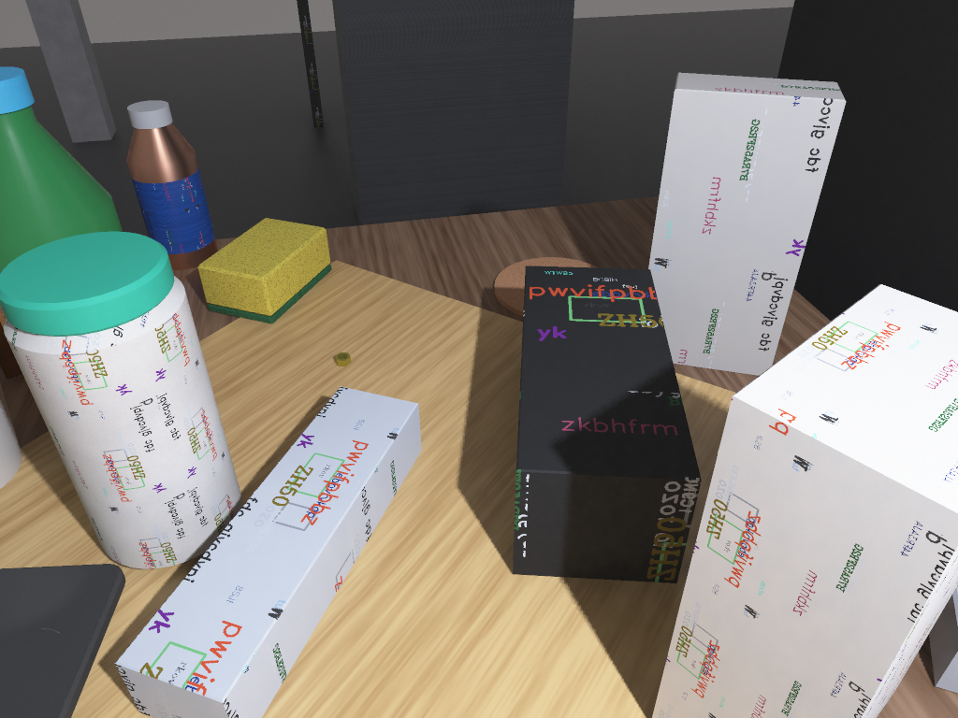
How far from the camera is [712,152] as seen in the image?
41.7 centimetres

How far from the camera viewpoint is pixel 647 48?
394.7 cm

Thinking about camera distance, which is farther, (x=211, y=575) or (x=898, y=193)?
(x=898, y=193)

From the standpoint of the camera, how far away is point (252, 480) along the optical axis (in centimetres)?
41.3

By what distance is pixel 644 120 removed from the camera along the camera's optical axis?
9.692ft

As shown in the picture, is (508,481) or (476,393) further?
(476,393)

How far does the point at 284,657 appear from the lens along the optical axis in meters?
0.311

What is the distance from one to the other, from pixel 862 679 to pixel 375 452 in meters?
0.239

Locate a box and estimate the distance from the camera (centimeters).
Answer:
[600, 431], 33.8 centimeters

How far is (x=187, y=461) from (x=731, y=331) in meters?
0.336

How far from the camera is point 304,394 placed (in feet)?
1.561

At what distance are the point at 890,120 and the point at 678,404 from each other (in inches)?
14.86

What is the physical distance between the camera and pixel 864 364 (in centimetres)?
20.9

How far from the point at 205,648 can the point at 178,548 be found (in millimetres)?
79

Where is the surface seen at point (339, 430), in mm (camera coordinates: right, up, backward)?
(-75, -38, -391)

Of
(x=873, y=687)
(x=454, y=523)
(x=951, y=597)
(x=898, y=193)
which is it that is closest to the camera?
(x=873, y=687)

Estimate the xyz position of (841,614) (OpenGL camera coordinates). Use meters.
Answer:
(0.099, -0.070, -0.201)

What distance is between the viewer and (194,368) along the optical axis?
12.79 inches
